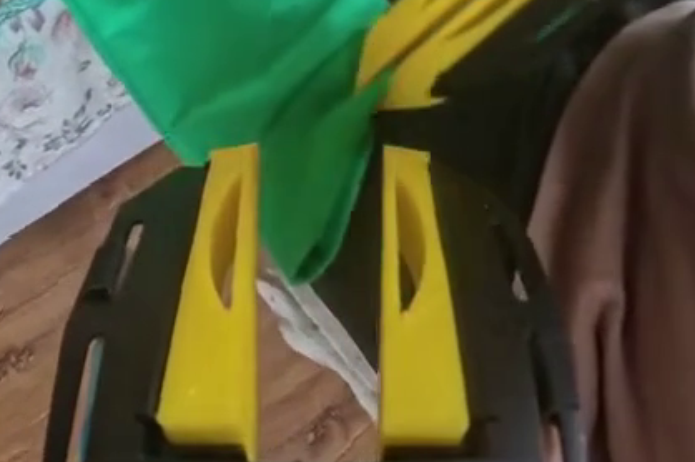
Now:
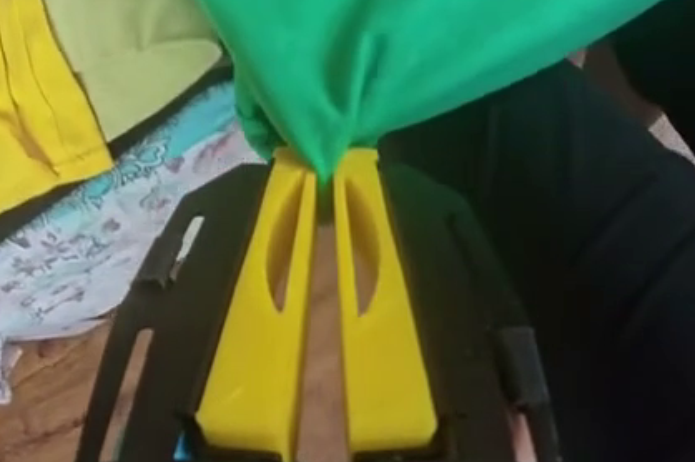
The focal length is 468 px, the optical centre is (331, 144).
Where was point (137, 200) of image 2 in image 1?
[6, 57]
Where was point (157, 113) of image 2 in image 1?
out of view
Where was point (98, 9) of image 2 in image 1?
out of view
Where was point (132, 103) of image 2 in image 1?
out of view
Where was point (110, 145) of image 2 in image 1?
out of view
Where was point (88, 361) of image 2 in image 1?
out of view
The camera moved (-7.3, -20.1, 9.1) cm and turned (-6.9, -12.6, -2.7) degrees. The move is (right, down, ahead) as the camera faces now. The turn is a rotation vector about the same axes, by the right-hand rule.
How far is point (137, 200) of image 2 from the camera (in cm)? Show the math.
In image 1: (6, 57)
Lens distortion: too large to triangulate
Depth by eye: about 36.1 cm
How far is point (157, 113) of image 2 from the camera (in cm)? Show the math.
In image 1: out of view, so can't triangulate
Depth by eye: about 29.3 cm
